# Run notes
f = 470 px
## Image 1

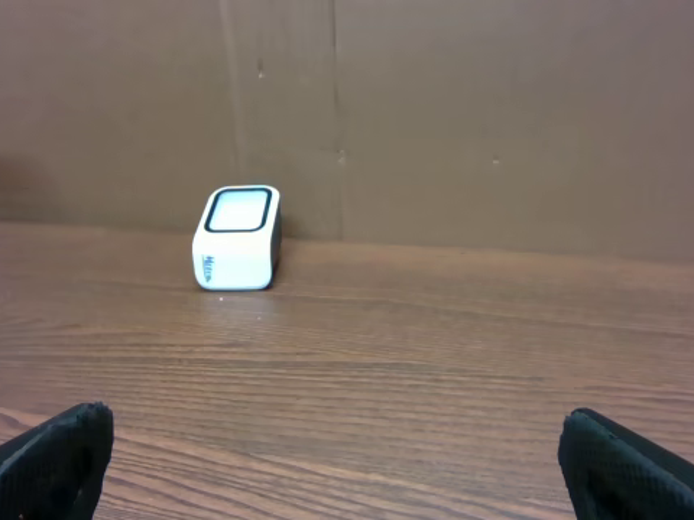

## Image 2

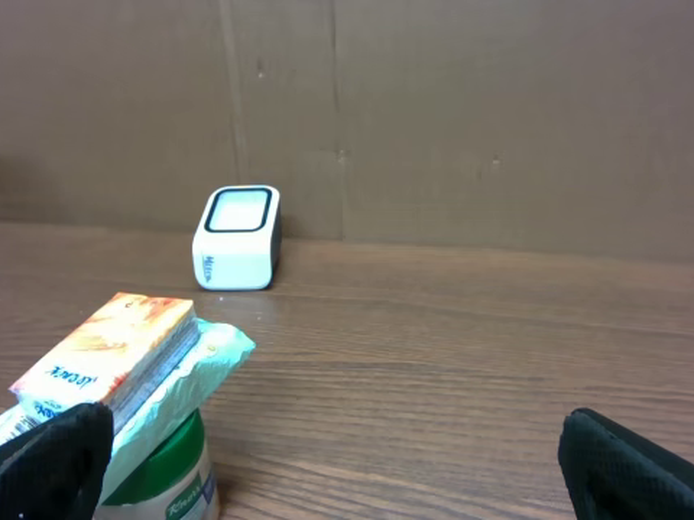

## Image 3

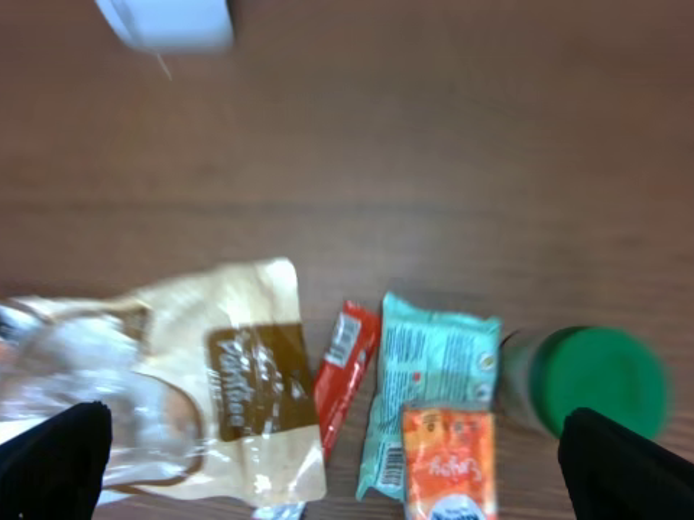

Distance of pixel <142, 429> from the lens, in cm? 29.5
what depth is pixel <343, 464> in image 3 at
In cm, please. 31.4
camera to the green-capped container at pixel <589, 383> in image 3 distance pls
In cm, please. 24.4
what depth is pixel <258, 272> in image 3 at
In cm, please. 33.0
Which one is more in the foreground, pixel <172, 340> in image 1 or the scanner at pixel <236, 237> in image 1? pixel <172, 340> in image 1
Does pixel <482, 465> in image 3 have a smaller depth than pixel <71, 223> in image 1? yes
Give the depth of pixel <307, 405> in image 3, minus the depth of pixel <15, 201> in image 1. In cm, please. -47.8
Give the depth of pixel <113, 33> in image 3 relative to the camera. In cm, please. 36.1
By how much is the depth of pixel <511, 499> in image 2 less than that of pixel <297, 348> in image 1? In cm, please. 14.5
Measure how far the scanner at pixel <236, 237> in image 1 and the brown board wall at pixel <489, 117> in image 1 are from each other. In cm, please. 32.2
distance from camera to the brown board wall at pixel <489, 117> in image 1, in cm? 54.7
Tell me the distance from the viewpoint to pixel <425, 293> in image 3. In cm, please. 33.3
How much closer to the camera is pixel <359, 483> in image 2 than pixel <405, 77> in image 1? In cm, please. 25.0
